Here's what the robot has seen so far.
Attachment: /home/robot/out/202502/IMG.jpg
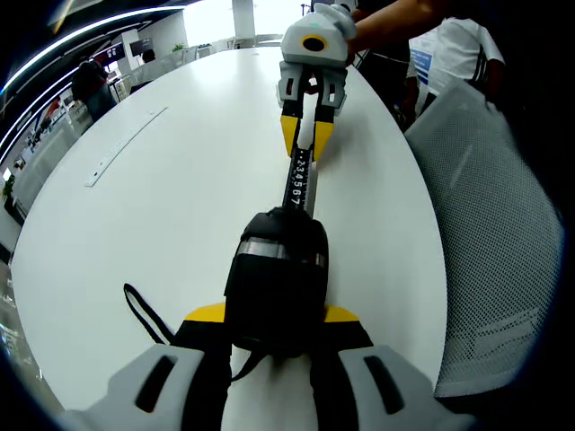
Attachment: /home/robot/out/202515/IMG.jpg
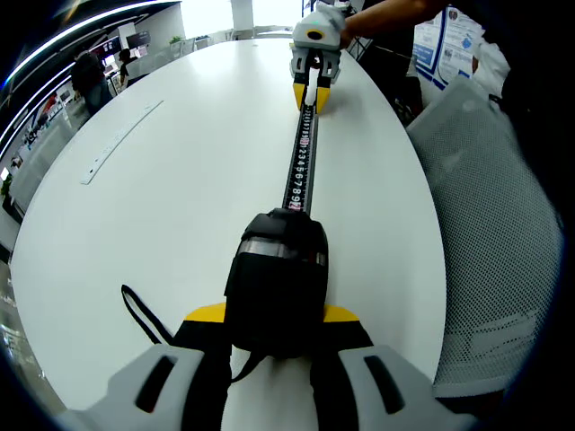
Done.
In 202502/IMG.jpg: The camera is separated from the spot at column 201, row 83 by 496 mm.
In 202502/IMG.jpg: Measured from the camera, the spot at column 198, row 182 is 219 mm away.
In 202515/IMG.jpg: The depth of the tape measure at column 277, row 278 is 76 mm.
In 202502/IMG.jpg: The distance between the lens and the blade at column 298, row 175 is 191 mm.
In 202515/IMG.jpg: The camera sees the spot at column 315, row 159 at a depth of 224 mm.
